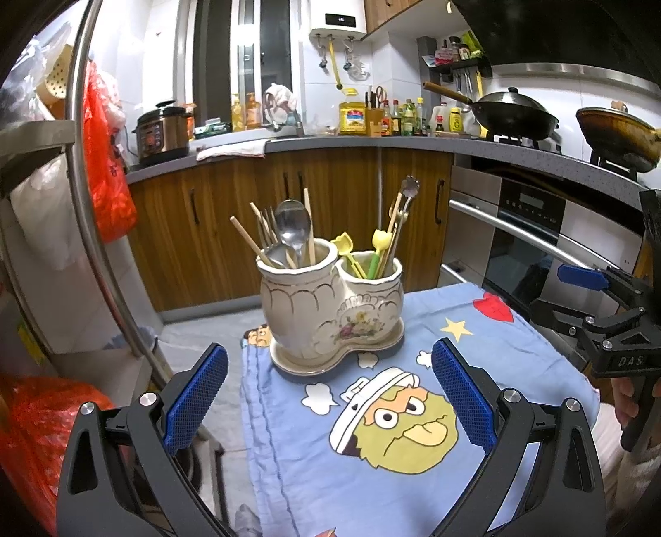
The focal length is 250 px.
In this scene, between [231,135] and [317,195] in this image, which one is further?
[231,135]

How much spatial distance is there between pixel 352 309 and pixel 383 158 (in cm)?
97.2

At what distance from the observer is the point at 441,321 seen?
374 mm

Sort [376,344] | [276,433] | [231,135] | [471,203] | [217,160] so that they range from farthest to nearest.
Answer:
1. [231,135]
2. [217,160]
3. [471,203]
4. [376,344]
5. [276,433]

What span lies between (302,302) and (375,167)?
1.026 m

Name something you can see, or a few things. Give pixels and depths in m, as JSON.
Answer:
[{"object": "wok", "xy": [512, 112], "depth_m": 0.530}, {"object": "cream two-cup holder", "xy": [331, 306], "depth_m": 0.256}, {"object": "metal spoon", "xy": [293, 225], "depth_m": 0.271}]

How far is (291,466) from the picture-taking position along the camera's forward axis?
7.60 inches

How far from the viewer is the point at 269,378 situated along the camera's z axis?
29.3 centimetres

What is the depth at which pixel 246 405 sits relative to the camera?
26.0 cm

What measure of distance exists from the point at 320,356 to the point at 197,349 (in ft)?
3.155

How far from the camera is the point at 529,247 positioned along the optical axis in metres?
0.462

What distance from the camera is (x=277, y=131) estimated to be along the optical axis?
1139 millimetres

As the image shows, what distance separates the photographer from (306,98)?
4.333ft

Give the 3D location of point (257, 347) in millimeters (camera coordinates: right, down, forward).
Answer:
(-103, 106, 339)

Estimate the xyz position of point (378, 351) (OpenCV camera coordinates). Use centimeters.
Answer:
(6.6, 10.8, 33.3)

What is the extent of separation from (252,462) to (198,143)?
5.230 ft

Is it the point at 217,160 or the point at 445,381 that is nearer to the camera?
the point at 445,381

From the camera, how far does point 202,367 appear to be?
0.087m
